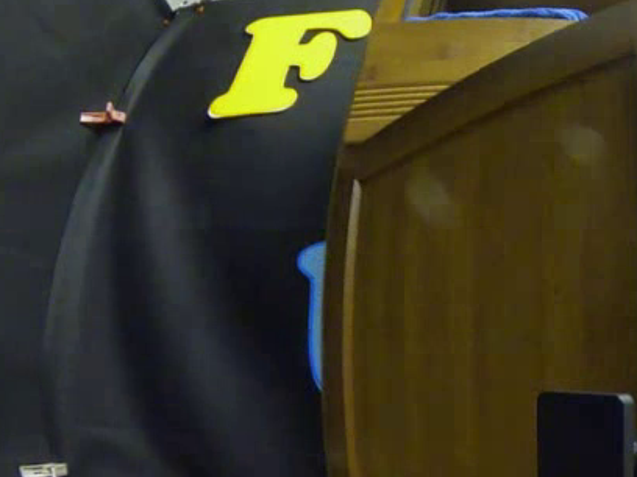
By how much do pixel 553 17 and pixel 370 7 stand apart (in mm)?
717

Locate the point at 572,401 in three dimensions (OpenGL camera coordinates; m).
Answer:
(0.061, -0.046, -0.105)

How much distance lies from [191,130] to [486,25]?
71.5cm

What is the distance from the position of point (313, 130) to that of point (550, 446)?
88.5 centimetres

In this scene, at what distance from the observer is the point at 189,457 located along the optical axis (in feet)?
2.648

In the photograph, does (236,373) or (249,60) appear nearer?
(236,373)

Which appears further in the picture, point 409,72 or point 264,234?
point 264,234

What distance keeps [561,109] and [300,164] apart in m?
0.745

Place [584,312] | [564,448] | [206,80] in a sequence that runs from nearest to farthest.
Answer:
[564,448] < [584,312] < [206,80]

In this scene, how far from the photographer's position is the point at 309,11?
1.075 metres

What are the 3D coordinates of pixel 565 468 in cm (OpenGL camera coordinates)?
(5.9, -6.6, -10.1)

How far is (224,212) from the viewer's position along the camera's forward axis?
36.20 inches

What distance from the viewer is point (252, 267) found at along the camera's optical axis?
34.53 inches

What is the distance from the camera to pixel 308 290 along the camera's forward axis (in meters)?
0.842

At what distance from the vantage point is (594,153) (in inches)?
6.69

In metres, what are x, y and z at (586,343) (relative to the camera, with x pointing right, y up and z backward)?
(0.090, -0.040, -0.147)

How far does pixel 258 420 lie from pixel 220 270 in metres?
0.291

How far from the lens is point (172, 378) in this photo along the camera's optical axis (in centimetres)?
85.0

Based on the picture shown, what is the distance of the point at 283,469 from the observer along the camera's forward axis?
76.7 centimetres

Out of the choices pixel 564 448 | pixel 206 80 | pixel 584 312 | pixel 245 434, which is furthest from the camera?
pixel 206 80

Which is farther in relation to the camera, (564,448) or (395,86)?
(395,86)

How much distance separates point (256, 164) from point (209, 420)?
0.504 m

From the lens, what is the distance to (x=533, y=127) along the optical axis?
204 mm
